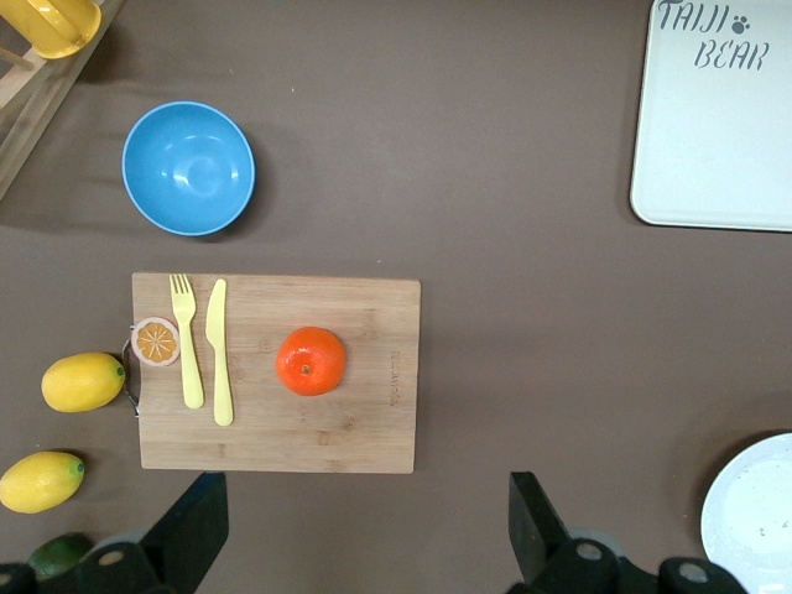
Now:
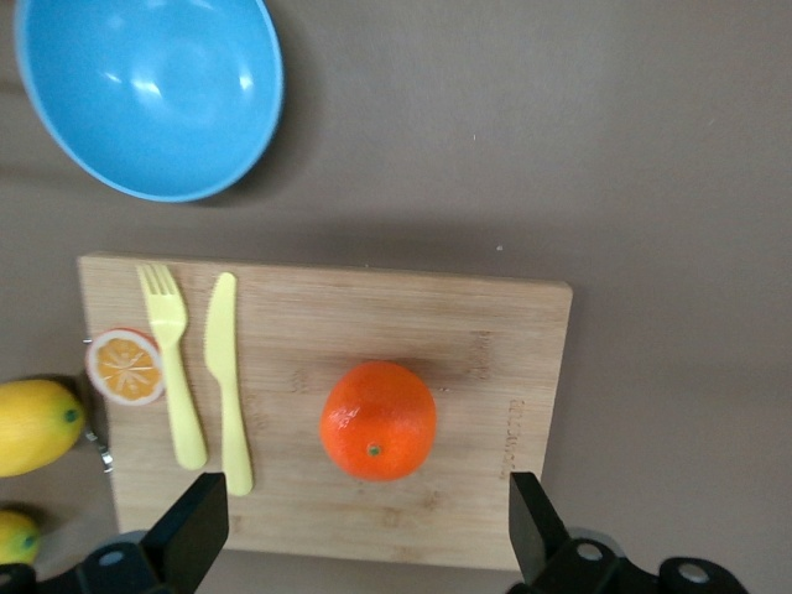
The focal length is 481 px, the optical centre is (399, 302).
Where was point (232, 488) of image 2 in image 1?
[219, 421]
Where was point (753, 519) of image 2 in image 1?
[553, 427]
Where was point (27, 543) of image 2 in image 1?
[79, 469]
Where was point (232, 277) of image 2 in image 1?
[223, 282]
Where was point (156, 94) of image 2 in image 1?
[185, 182]
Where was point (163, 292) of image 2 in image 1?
[183, 292]
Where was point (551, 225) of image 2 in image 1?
[406, 247]
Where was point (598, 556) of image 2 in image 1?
on the gripper
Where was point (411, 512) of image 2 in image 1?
[336, 433]
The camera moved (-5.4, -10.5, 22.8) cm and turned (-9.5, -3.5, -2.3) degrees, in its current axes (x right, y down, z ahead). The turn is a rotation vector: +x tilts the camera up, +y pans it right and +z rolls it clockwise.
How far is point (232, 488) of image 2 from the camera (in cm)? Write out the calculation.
Same point in image 1: (219, 421)
Lens distortion: small
Corrected for the turn = (219, 421) rotated by (9.5, 3.5, 2.3) degrees = (253, 331)
Shift in y = 331 - 488 = -157 px
Pixels from centre = 331 - 302 = 29 px
Depth = (focal length * move down - pixels from centre * move ahead) / shift = (481 * (-10.5) - 29 * 22.8) / (-157) = (-5050.5 - 661.2) / (-157) = -5711.7 / (-157) = 36.4 cm
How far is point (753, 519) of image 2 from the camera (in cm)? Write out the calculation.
Same point in image 1: (553, 427)
Lens distortion: small
Corrected for the turn = (553, 427) rotated by (9.5, 3.5, 2.3) degrees = (577, 353)
Shift in x = 577 - 753 = -176 px
Pixels from centre = 577 - 399 = 178 px
Depth = (focal length * move right - pixels from centre * move ahead) / shift = (481 * (-5.4) - 178 * 22.8) / (-176) = (-2597.4 - 4058.4) / (-176) = -6655.8 / (-176) = 37.8 cm
